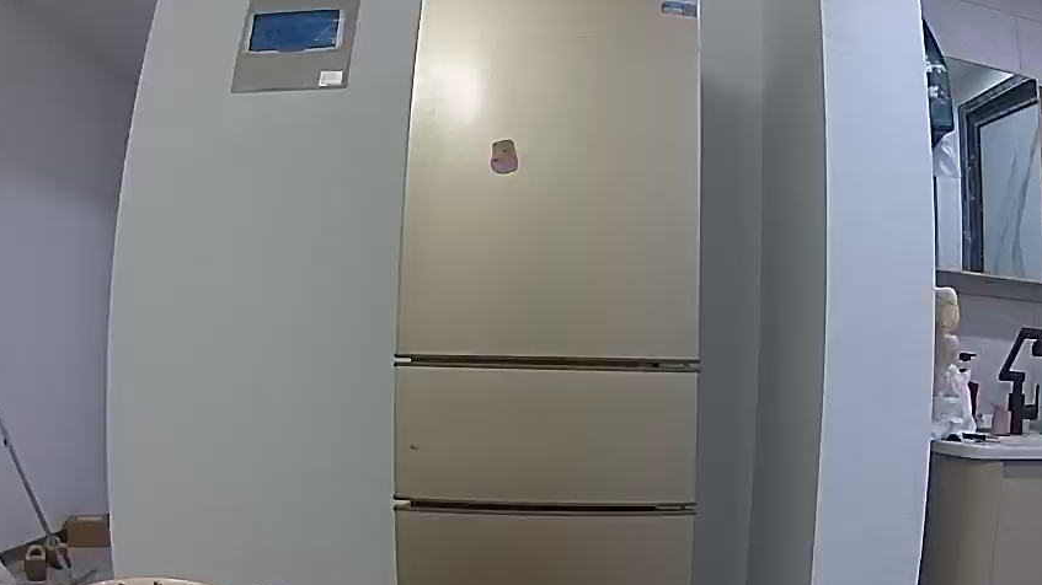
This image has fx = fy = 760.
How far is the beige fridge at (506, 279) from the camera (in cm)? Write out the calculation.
True span ≈ 49.8 cm
Edge pixels: (400, 279), (698, 281)
Apparent span = √((698 − 400)² + (281 − 279)²) = 298 px
Distance from the camera = focal length × true span ÷ apparent span = 760 × 49.8 ÷ 298 = 127.0 cm
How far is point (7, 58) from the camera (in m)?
2.118
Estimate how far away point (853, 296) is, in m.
1.357
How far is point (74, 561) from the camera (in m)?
2.570
